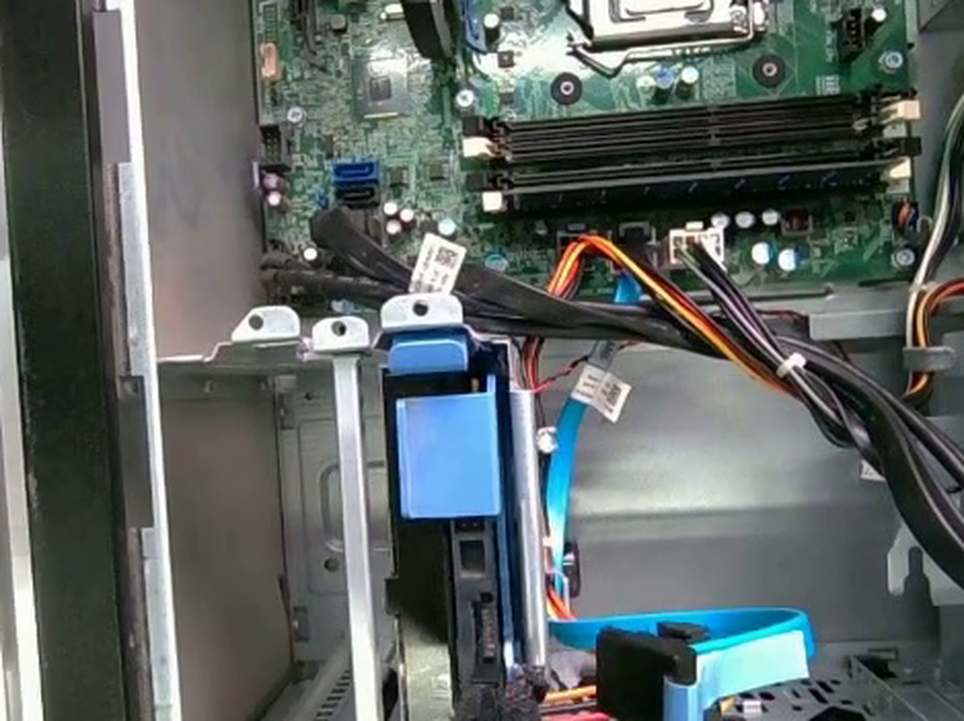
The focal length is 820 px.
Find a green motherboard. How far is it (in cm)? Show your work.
Location: (350, 93)
Edges: (260, 93), (907, 93)
Size in pixels = 907 − 260 = 647 px
Actual size ≈ 24.0 cm
Depth = focal length × actual size ÷ size in pixels = 820 × 24.0 ÷ 647 = 30.4 cm
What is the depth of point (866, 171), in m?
0.278
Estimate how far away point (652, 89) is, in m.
0.304
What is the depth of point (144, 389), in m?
0.169
